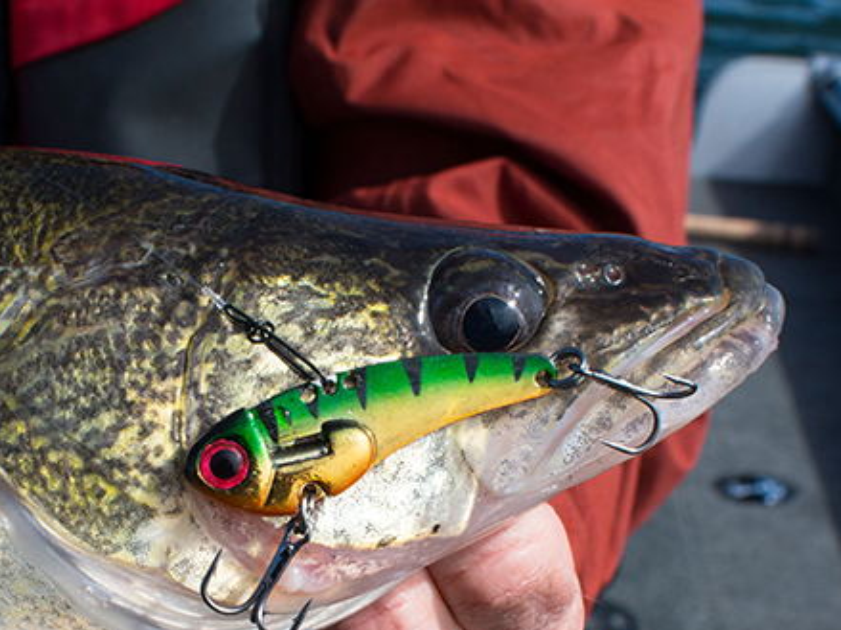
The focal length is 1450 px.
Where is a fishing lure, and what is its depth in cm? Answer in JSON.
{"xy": [366, 435], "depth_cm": 26.3}
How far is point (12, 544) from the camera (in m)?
0.29
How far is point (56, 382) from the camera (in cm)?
28.4
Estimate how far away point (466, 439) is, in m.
0.27
